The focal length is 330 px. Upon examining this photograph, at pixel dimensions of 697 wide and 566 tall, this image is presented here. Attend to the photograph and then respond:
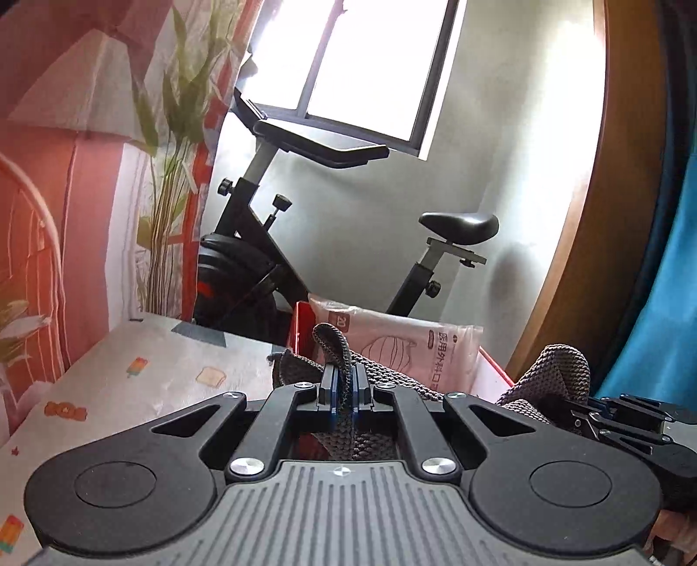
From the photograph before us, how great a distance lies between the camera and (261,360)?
53.4 centimetres

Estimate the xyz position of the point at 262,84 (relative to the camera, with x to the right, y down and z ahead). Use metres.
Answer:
(-0.347, -0.905, 1.171)

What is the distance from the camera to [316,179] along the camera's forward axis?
3.777 feet

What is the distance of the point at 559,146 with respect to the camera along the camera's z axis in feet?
2.372

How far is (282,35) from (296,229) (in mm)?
913

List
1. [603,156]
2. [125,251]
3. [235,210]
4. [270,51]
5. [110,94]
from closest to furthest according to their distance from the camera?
[110,94], [125,251], [603,156], [235,210], [270,51]

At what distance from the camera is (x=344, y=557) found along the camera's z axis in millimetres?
37

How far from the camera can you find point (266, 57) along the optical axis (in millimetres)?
1126

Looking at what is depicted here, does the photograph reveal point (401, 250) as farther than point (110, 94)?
Yes

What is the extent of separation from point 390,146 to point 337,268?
53.1 cm

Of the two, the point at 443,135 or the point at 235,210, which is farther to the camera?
the point at 443,135

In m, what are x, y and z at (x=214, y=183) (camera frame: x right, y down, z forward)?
(-0.493, -0.423, 1.128)

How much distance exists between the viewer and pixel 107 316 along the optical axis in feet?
1.429

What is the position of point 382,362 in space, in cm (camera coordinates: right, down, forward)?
(5.8, 10.0, 46.6)

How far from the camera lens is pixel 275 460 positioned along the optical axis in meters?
0.063

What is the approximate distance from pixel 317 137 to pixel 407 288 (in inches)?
25.15

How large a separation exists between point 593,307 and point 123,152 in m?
1.065

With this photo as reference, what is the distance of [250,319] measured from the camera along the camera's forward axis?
0.968m

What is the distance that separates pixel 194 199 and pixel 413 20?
1272 mm

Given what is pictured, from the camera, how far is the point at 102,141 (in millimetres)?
300

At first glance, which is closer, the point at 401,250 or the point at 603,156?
the point at 603,156

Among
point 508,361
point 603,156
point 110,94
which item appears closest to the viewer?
point 110,94

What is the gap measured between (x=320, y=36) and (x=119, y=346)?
136.9 centimetres
